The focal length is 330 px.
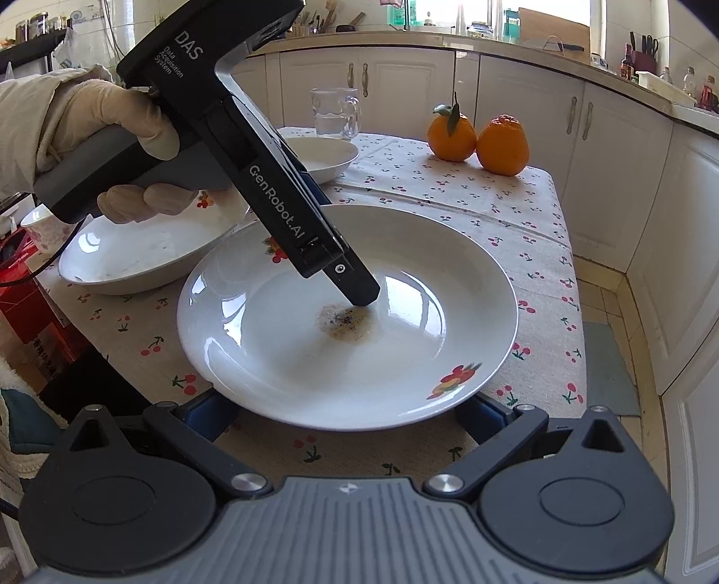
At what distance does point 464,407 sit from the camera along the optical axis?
0.120 m

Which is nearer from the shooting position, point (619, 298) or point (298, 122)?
point (619, 298)

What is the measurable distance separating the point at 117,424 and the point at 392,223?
8.09 inches

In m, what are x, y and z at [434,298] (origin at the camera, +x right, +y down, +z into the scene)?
(0.052, -0.006, 0.197)

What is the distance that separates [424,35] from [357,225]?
1096 mm

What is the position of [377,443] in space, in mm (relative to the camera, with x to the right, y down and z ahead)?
(13, 58, 136)

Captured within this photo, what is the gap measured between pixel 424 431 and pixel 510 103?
3.914ft

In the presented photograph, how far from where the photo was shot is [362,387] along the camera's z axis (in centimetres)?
15.1

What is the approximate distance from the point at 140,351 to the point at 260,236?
11.1 centimetres

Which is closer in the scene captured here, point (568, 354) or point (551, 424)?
point (551, 424)

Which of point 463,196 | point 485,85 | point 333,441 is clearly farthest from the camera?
point 485,85

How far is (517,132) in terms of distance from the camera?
1.248 ft

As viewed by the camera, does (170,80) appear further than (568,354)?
No

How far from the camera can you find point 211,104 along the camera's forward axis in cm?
10.2

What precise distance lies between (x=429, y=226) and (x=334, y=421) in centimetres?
15.2

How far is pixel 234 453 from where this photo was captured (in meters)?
0.130

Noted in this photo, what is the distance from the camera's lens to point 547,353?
173mm

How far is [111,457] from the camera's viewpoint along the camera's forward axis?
0.052m

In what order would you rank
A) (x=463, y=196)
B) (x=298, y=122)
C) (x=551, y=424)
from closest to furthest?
(x=551, y=424) → (x=463, y=196) → (x=298, y=122)

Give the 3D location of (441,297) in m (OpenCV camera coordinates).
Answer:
(0.056, -0.006, 0.195)

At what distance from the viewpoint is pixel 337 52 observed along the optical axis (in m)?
1.032

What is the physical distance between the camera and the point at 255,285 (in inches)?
8.08
